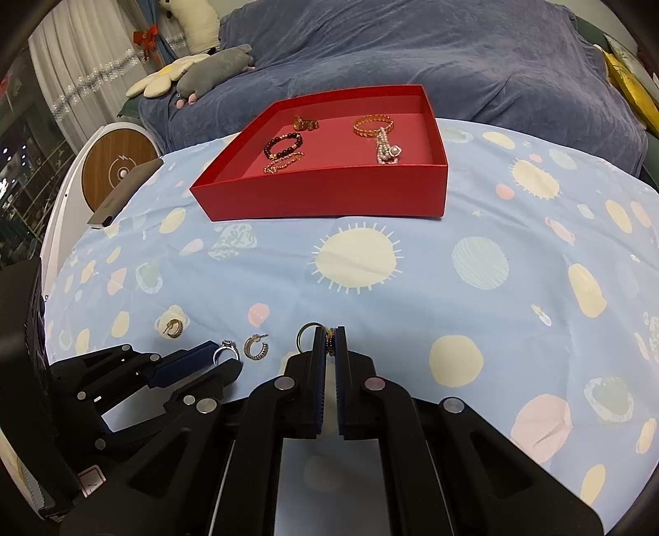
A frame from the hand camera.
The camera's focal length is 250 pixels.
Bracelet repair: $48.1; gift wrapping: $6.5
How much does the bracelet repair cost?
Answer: $48.1
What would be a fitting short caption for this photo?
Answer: Robot gripper sorting jewelry
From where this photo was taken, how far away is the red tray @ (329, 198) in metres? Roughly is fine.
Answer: 0.20 metres
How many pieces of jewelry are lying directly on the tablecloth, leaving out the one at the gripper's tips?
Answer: There are three pieces lying on the tablecloth.
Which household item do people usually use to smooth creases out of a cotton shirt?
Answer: An iron
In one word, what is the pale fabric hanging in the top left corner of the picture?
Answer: Curtain
